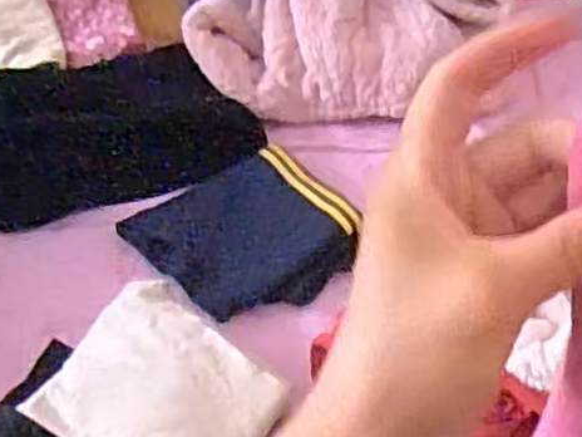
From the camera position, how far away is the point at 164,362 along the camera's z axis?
0.990 metres

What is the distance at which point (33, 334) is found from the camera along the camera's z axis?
1.160 metres

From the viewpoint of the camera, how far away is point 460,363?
23.7cm

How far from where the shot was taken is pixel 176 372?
3.214ft

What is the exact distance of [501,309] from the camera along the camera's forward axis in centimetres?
23.8

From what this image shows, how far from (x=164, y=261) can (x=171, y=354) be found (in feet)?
0.679

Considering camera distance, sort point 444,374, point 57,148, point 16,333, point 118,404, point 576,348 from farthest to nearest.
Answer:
point 57,148 > point 16,333 > point 118,404 > point 576,348 > point 444,374

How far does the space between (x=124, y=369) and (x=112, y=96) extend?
0.576 metres

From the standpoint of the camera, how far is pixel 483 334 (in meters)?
0.238

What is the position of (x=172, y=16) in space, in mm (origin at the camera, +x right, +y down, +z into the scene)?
(-194, -332, 1480)

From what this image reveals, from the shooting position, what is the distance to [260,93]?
137.6 cm

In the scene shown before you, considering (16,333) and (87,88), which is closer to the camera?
(16,333)

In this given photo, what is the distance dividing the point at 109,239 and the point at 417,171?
1.120 metres

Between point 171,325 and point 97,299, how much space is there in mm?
248

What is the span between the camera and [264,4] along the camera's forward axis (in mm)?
1433

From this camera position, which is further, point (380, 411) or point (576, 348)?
point (576, 348)

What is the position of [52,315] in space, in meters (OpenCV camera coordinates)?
(-0.326, 0.135, 1.196)

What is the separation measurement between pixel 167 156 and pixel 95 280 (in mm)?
275

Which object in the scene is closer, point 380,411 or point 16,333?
point 380,411

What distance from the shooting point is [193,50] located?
54.27 inches

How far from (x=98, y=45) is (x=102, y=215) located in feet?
0.906

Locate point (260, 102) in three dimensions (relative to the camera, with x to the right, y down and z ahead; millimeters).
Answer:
(-47, -181, 1377)

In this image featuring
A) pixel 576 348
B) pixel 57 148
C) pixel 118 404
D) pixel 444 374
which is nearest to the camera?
pixel 444 374
